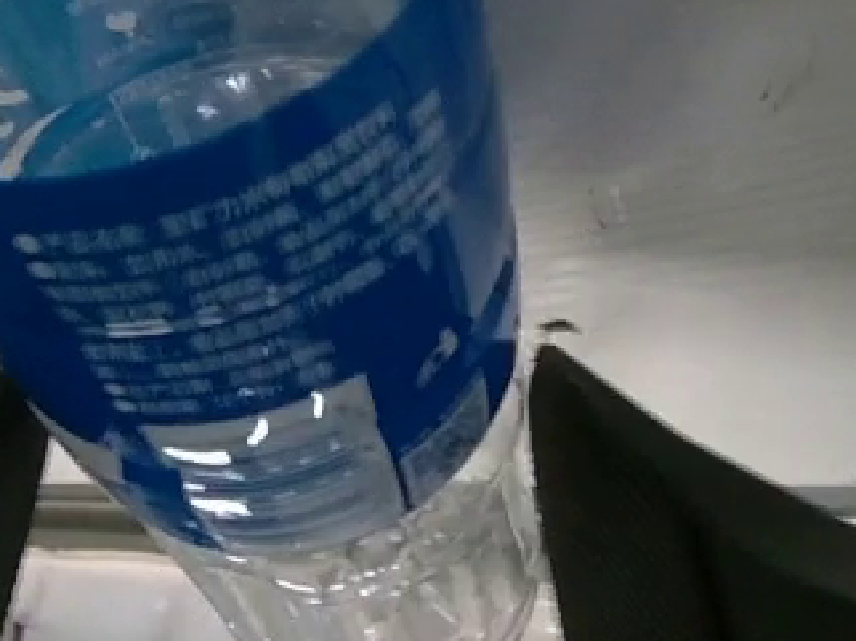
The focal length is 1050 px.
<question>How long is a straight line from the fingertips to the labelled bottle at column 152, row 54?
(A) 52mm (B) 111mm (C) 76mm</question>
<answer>C</answer>
